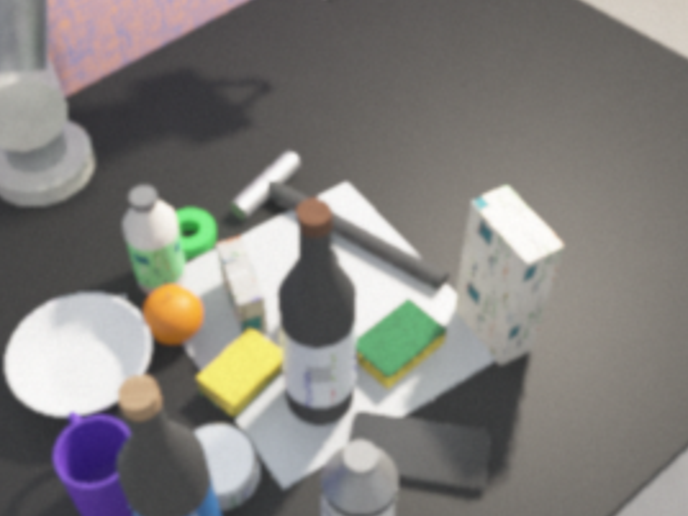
distance camera the box at column 507, row 273
Say it as you would aloud. Ninety-three centimetres.
What distance is the spot at column 422, row 129 from the camera at? Say it as you would aloud. One hundred twenty-seven centimetres.
Looking at this photo, is the mug at column 93, row 463 or the spot at column 21, row 139 farther from where the picture was taken? The spot at column 21, row 139.
Report the depth value at the bottle at column 152, row 242. Say it as you would aloud. One hundred one centimetres.
